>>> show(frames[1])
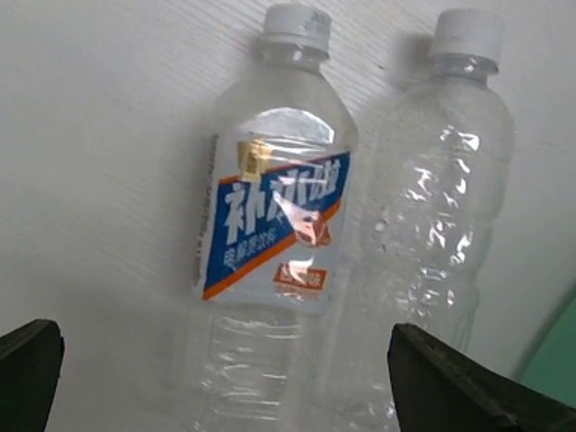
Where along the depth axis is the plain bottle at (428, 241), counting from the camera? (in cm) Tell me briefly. Roughly 32.2 centimeters from the viewpoint.
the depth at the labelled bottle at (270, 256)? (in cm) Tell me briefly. It's about 24.5 centimeters away.
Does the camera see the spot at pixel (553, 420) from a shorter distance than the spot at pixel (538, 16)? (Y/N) Y
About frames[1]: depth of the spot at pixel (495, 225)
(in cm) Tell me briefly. Around 32.8 centimeters.
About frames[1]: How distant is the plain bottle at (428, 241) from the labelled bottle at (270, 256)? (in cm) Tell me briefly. About 11.2 centimeters, straight-line.
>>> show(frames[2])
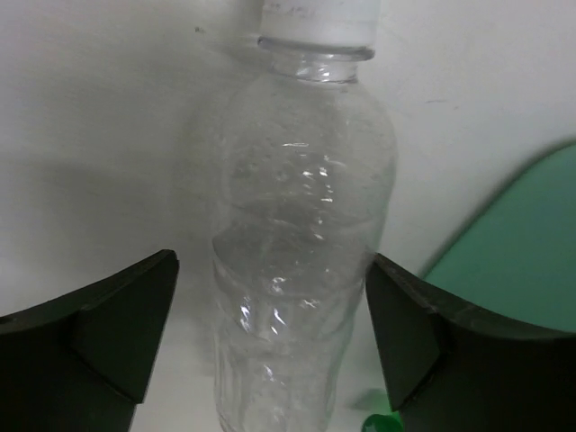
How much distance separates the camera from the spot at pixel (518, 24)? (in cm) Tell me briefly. Close to 13.9 centimeters.
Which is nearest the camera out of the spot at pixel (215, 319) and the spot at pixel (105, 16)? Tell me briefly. The spot at pixel (105, 16), by the look of it.
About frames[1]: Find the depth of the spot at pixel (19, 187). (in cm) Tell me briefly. Looks like 28.6 centimeters.
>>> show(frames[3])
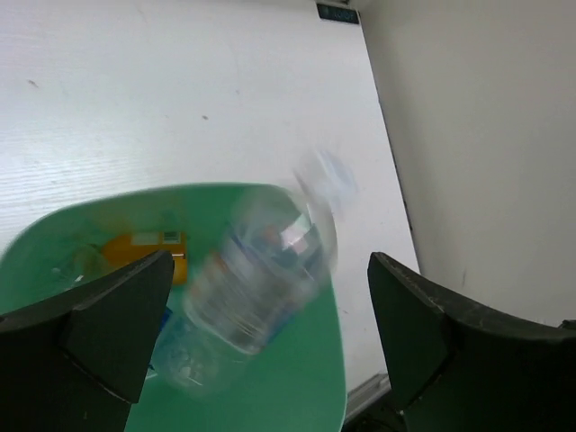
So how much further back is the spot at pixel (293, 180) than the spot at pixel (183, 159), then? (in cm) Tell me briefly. It's 9.7 centimeters farther away.
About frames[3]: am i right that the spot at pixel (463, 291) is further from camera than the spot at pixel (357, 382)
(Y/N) Y
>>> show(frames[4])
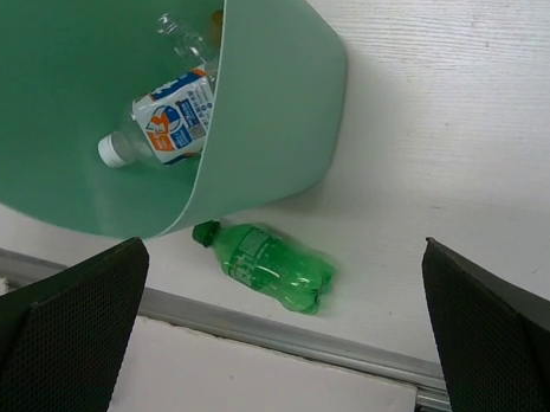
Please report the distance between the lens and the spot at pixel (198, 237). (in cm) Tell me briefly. 51.9 centimeters or so.
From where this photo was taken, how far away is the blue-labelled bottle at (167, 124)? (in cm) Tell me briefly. About 38.7 centimeters from the camera.
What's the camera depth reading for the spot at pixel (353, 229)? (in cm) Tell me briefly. It's roughly 48.4 centimeters from the lens.
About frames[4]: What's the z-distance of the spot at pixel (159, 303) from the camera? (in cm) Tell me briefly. Somewhere near 60.8 centimeters.
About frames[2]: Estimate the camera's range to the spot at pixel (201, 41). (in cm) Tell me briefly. Estimated at 12.0 centimeters.
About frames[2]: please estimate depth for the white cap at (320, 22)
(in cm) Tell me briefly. The depth is 11.9 centimeters.
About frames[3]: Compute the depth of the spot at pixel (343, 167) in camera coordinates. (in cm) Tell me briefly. Roughly 64.6 centimeters.
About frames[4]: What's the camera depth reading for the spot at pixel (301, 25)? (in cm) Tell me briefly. The camera is 33.3 centimeters from the spot at pixel (301, 25).
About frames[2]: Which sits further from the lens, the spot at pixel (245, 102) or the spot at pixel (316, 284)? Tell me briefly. The spot at pixel (316, 284).
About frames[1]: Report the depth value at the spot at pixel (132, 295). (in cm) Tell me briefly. Estimated at 30.1 centimeters.
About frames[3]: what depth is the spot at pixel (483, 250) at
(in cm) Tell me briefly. The depth is 69.0 centimeters.
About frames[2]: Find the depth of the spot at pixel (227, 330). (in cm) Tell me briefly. It's 18.4 centimeters away.
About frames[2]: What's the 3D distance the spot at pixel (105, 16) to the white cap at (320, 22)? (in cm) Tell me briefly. That's roughly 7.0 centimeters.
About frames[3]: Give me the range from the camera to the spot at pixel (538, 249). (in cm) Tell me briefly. 61.1 centimeters or so.
